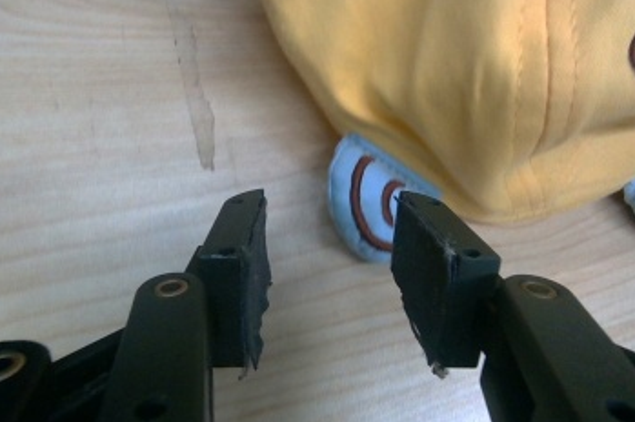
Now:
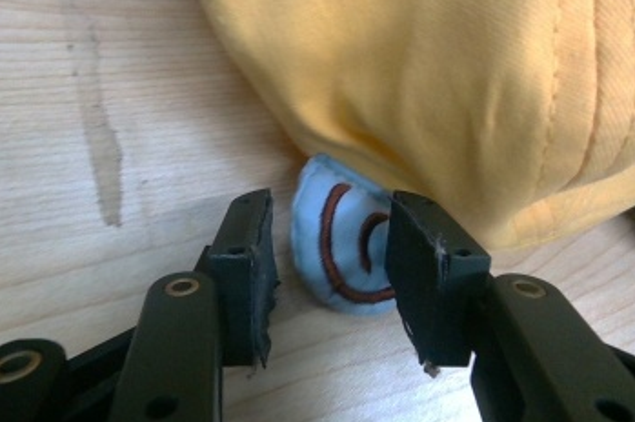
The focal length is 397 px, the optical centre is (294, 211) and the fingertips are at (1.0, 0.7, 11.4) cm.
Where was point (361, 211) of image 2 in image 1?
[383, 176]
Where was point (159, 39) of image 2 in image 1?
[239, 37]
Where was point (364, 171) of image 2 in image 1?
[386, 148]
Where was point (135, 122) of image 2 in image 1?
[223, 96]
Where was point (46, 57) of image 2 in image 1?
[159, 49]
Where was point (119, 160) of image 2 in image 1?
[212, 123]
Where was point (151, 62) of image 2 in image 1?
[234, 54]
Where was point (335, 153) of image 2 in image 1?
[363, 132]
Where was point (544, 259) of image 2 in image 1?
[543, 234]
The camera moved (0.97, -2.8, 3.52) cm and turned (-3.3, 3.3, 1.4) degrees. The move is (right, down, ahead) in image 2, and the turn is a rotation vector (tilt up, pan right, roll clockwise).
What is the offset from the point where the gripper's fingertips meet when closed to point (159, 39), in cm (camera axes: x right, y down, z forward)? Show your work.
In image 1: (239, 37)
Lens distortion: small
Without the rotation = (239, 37) rotated by (3.3, -3.3, -1.4) degrees = (209, 9)
Disparity in x = 209 - 159 = 50 px
Pixels from centre = 209 - 294 = -85 px
Depth = (focal length · move right - pixels from centre · move ahead) / disparity = (397 · 0.97 - (-85) · 3.52) / 50 = (385.09 - (-299.2)) / 50 = 684.29 / 50 = 13.7 cm
Right of the camera = (x - centre x) · depth / focal length = (159 - 294) · 13.7 / 397 = -4.7 cm
Down from the camera = (y - centre y) · depth / focal length = (39 - 211) · 13.7 / 397 = -5.9 cm
From the fingertips = (right, down, depth) - fingertips = (-4.7, -5.9, 13.7) - (1.0, 0.7, 11.4) = (-5.7, -6.6, 2.3) cm
Is that point where the fingertips would close? no
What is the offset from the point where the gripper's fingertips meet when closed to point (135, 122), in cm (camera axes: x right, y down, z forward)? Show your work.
In image 1: (223, 96)
Lens distortion: small
Without the rotation = (223, 96) rotated by (3.3, -3.3, -1.4) degrees = (194, 71)
Disparity in x = 194 - 135 = 59 px
Pixels from centre = 194 - 294 = -100 px
Depth = (focal length · move right - pixels from centre · move ahead) / disparity = (397 · 0.97 - (-100) · 3.52) / 59 = (385.09 - (-352)) / 59 = 737.09 / 59 = 12.5 cm
Right of the camera = (x - centre x) · depth / focal length = (135 - 294) · 12.5 / 397 = -5.0 cm
Down from the camera = (y - centre y) · depth / focal length = (122 - 211) · 12.5 / 397 = -2.8 cm
From the fingertips = (right, down, depth) - fingertips = (-5.0, -2.8, 12.5) - (1.0, 0.7, 11.4) = (-6.0, -3.5, 1.1) cm
Is that point where the fingertips would close? no
